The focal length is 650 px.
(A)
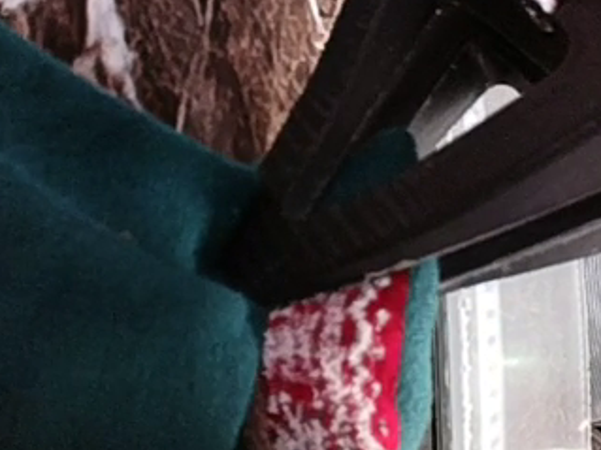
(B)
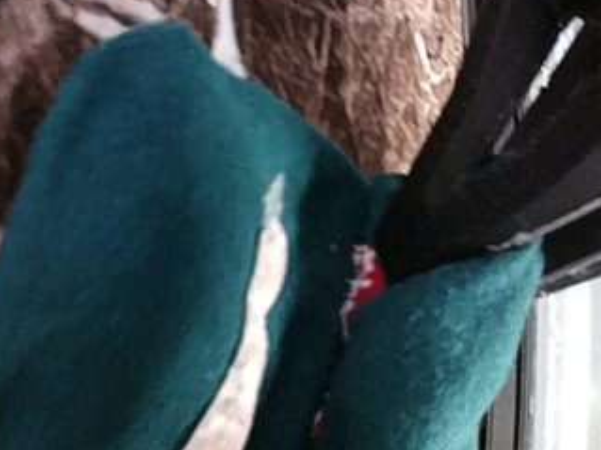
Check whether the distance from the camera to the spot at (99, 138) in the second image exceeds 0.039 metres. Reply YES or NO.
YES.
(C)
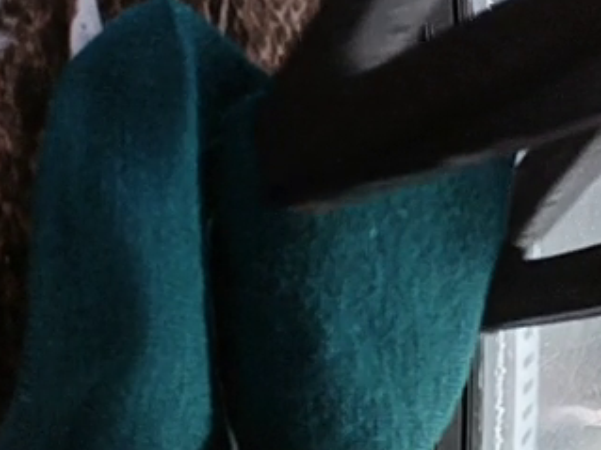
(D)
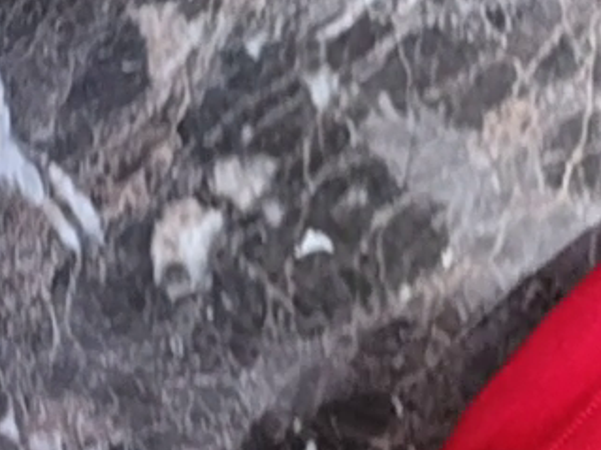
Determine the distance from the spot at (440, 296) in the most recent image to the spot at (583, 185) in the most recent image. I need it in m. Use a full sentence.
The spot at (440, 296) in the most recent image and the spot at (583, 185) in the most recent image are 0.029 metres apart.
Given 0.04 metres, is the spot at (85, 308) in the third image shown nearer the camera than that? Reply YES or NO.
NO.
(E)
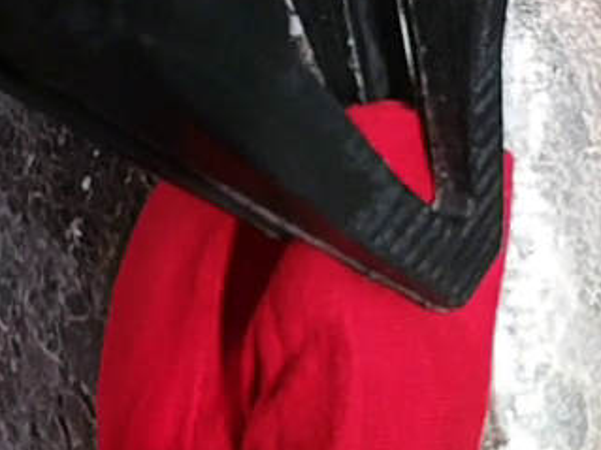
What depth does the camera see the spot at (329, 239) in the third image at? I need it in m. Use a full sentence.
From where the picture was taken, the spot at (329, 239) in the third image is about 0.077 metres away.
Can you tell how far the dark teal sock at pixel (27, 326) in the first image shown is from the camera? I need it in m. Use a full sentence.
The dark teal sock at pixel (27, 326) in the first image shown lies at roughly 0.066 metres from the camera.
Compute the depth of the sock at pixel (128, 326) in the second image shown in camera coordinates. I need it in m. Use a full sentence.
The camera sees the sock at pixel (128, 326) in the second image shown at a depth of 0.078 metres.
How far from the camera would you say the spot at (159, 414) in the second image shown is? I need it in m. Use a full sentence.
From where the picture was taken, the spot at (159, 414) in the second image shown is about 0.080 metres away.
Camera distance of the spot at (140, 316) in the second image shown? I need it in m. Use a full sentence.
The depth at the spot at (140, 316) in the second image shown is 0.079 metres.
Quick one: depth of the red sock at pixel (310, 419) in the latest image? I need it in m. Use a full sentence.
The distance from the camera to the red sock at pixel (310, 419) in the latest image is 0.084 metres.
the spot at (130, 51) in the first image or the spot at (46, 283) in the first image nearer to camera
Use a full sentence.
When the spot at (130, 51) in the first image and the spot at (46, 283) in the first image are compared by distance to the camera, the closer is the spot at (46, 283) in the first image.
